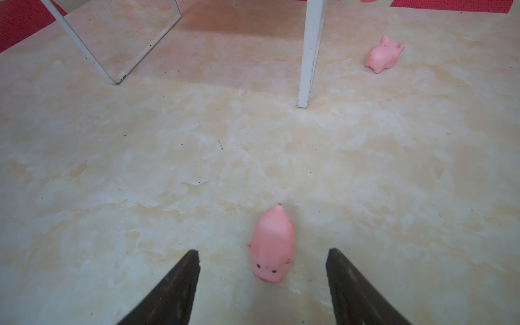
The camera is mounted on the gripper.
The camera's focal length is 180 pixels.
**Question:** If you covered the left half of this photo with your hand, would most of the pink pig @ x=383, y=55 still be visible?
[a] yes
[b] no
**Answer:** [a] yes

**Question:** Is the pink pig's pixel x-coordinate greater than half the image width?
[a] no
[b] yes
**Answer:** [b] yes

